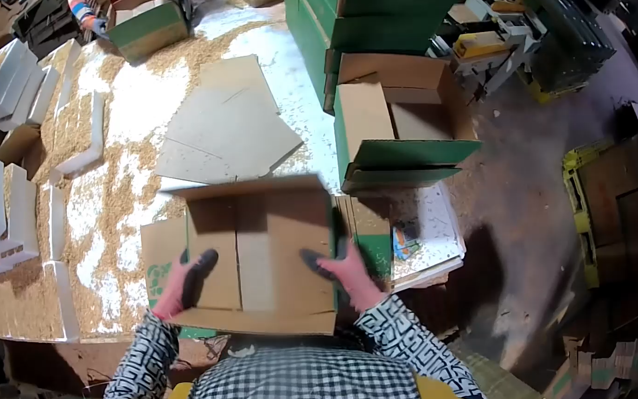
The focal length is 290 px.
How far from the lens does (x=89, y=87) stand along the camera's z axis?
2.429 feet

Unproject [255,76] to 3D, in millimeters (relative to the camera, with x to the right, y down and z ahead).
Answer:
(-177, -362, 763)

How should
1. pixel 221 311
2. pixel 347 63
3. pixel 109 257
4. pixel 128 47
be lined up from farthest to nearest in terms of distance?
1. pixel 128 47
2. pixel 109 257
3. pixel 347 63
4. pixel 221 311

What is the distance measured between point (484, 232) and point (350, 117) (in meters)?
1.35

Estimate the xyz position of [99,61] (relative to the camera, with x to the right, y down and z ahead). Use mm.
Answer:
(-824, -547, 753)

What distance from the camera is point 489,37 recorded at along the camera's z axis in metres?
0.97

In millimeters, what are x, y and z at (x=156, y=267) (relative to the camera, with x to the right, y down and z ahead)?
(-363, 156, 553)

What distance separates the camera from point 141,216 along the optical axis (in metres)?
0.65

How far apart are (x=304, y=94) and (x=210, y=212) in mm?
479

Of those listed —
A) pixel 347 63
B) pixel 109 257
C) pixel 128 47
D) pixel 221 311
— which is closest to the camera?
pixel 221 311

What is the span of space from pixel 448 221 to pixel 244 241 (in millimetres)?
543

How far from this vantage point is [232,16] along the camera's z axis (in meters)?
0.83

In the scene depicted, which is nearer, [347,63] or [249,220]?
[249,220]

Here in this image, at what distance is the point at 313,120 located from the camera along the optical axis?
75.2 cm

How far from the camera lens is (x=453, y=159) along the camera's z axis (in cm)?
51.7

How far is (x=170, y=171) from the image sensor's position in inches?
26.72

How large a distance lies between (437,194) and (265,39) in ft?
2.34

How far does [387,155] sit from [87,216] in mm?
818

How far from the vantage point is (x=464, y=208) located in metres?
1.51

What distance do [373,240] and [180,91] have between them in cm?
70.2

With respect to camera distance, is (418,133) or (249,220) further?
(418,133)

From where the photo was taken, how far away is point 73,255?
58.7 cm

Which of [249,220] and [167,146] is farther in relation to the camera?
[167,146]
